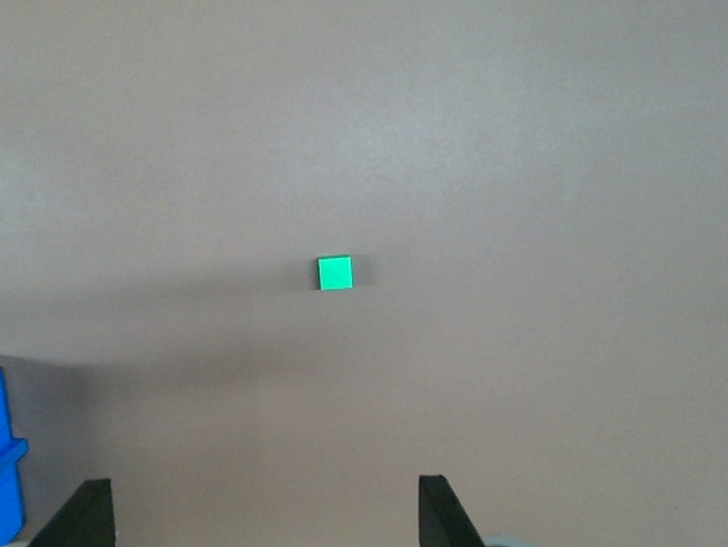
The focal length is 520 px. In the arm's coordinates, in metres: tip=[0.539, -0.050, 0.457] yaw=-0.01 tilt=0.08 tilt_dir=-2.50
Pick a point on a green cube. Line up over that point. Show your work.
Green cube: at (336, 272)
Going straight down, the gripper lands at: (314, 281)
Gap right in the image ≈ 0.026 m
Gap up in the image ≈ 0.015 m
Image right, in the arm's axes = (cos(yaw), sin(yaw)) = (cos(-0.01), sin(-0.01)) = (1.000, -0.010)
Image up, in the arm's axes = (-sin(yaw), cos(yaw)) = (0.010, 1.000)
Move = gap right × image right + gap up × image up = 0.026 × (1.000, -0.010) + 0.015 × (0.010, 1.000) = (0.026, 0.015) m
Target = tip + move = (0.539, -0.050) + (0.026, 0.015) = (0.565, -0.035) m
Length of the move = √(0.026² + 0.015²) = 0.030 m
Already lined up (within 0.02 m)? 0.030 ≥ 0.02, so no
